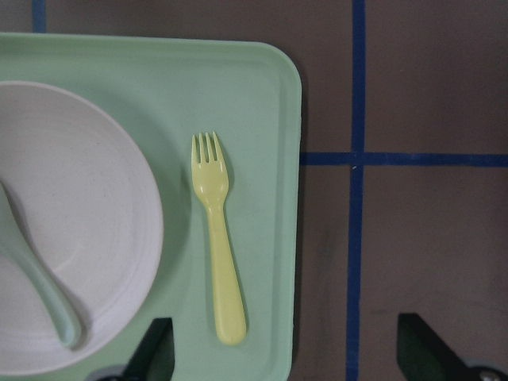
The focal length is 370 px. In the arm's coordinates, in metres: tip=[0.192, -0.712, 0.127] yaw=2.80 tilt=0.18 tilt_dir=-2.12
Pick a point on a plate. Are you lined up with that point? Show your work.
Plate: pixel (78, 180)
Going straight down, the gripper lands at: (267, 279)
Offset right in the image ≈ -0.139 m
Offset up in the image ≈ 0.077 m
Image right, in the arm's axes = (cos(yaw), sin(yaw)) = (cos(2.80), sin(2.80)) = (-0.942, 0.335)
Image up, in the arm's axes = (-sin(yaw), cos(yaw)) = (-0.335, -0.942)
Move = offset right × image right + offset up × image up = -0.139 × (-0.942, 0.335) + 0.077 × (-0.335, -0.942) = (0.105, -0.119) m
Goal = tip + move = (0.192, -0.712) + (0.105, -0.119) = (0.297, -0.831) m
Length of the move = √(0.105² + (-0.119)²) = 0.159 m
Lined up (within 0.02 m)? 0.159 ≥ 0.02, so no
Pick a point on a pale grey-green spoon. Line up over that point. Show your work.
Pale grey-green spoon: pixel (14, 248)
Going straight down, the gripper lands at: (267, 279)
Offset right in the image ≈ -0.186 m
Offset up in the image ≈ 0.028 m
Image right, in the arm's axes = (cos(yaw), sin(yaw)) = (cos(2.80), sin(2.80)) = (-0.942, 0.335)
Image up, in the arm's axes = (-sin(yaw), cos(yaw)) = (-0.335, -0.942)
Move = offset right × image right + offset up × image up = -0.186 × (-0.942, 0.335) + 0.028 × (-0.335, -0.942) = (0.166, -0.089) m
Goal = tip + move = (0.192, -0.712) + (0.166, -0.089) = (0.358, -0.801) m
Length of the move = √(0.166² + (-0.089)²) = 0.188 m
Lined up already (within 0.02 m)? 0.188 ≥ 0.02, so no
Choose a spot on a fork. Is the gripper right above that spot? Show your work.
Fork: pixel (210, 182)
Going straight down, the gripper lands at: (267, 279)
Offset right in the image ≈ -0.040 m
Offset up in the image ≈ 0.073 m
Image right, in the arm's axes = (cos(yaw), sin(yaw)) = (cos(2.80), sin(2.80)) = (-0.942, 0.335)
Image up, in the arm's axes = (-sin(yaw), cos(yaw)) = (-0.335, -0.942)
Move = offset right × image right + offset up × image up = -0.040 × (-0.942, 0.335) + 0.073 × (-0.335, -0.942) = (0.013, -0.082) m
Goal = tip + move = (0.192, -0.712) + (0.013, -0.082) = (0.205, -0.794) m
Length of the move = √(0.013² + (-0.082)²) = 0.083 m
Lined up (within 0.02 m)? 0.083 ≥ 0.02, so no
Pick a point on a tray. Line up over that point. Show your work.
Tray: pixel (170, 90)
Going straight down, the gripper lands at: (267, 279)
Offset right in the image ≈ -0.069 m
Offset up in the image ≈ 0.142 m
Image right, in the arm's axes = (cos(yaw), sin(yaw)) = (cos(2.80), sin(2.80)) = (-0.942, 0.335)
Image up, in the arm's axes = (-sin(yaw), cos(yaw)) = (-0.335, -0.942)
Move = offset right × image right + offset up × image up = -0.069 × (-0.942, 0.335) + 0.142 × (-0.335, -0.942) = (0.017, -0.157) m
Goal = tip + move = (0.192, -0.712) + (0.017, -0.157) = (0.209, -0.869) m
Length of the move = √(0.017² + (-0.157)²) = 0.158 m
Lined up already (within 0.02 m)? 0.158 ≥ 0.02, so no
